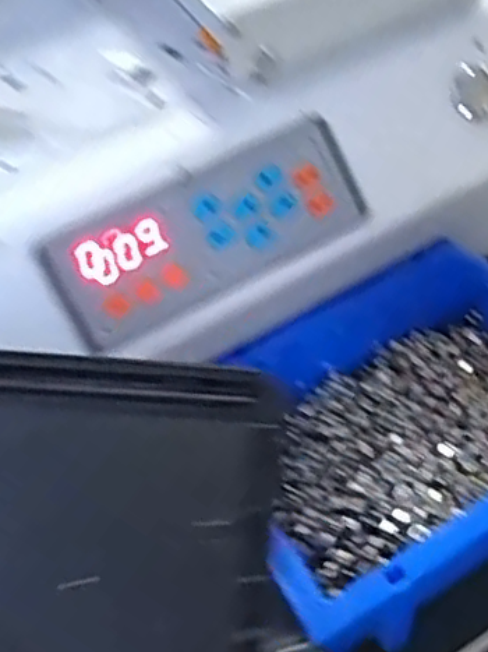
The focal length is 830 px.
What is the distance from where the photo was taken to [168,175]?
30.3 cm

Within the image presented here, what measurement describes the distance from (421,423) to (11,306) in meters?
0.17

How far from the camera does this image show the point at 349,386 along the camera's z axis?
1.186 feet

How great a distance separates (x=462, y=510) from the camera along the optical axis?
324 millimetres

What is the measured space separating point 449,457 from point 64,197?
0.596 ft

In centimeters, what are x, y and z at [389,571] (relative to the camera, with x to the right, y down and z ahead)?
(5.0, 8.4, 27.5)

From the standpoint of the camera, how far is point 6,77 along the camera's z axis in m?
0.34

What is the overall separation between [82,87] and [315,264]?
0.359 ft

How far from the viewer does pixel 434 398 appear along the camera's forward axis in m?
0.35

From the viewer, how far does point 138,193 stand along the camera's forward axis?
0.30m

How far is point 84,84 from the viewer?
12.92 inches

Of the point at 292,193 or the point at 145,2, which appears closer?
the point at 292,193

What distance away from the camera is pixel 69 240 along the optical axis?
0.963ft

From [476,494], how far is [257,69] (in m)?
0.19

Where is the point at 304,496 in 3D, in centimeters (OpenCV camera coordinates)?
(2.6, 7.1, 34.0)

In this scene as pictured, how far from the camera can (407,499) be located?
1.076 ft

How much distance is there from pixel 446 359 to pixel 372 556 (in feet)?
0.33

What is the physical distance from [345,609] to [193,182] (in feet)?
0.51

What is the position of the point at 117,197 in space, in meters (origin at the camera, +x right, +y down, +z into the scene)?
(-0.042, -0.044, 0.300)
